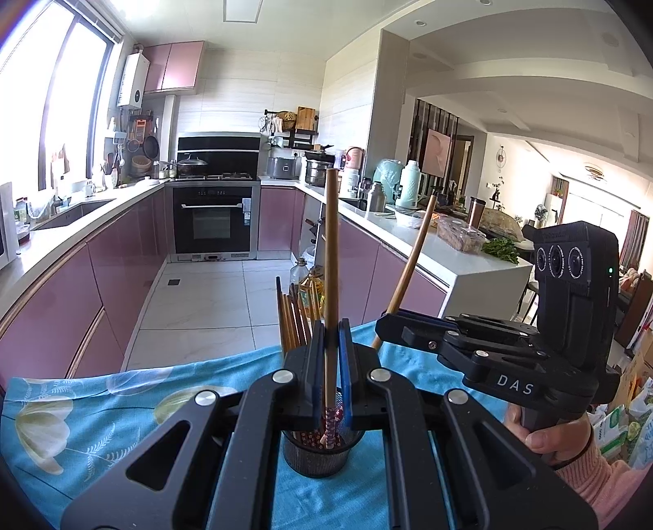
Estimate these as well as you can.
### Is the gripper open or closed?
The gripper is closed around a thin wooden stick.

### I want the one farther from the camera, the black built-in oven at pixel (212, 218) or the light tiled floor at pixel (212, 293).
the black built-in oven

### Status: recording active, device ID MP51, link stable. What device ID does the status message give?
Device ID MP51

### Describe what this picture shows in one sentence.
A black gripper holds a wooden stick upright over a dark cup of sticks on a blue patterned cloth, with a kitchen with purple cabinets behind it.

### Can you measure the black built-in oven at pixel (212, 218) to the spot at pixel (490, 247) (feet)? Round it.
7 feet

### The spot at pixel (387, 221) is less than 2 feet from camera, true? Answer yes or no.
no

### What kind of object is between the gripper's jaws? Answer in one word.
Stick

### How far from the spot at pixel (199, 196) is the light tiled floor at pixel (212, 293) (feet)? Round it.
3 feet

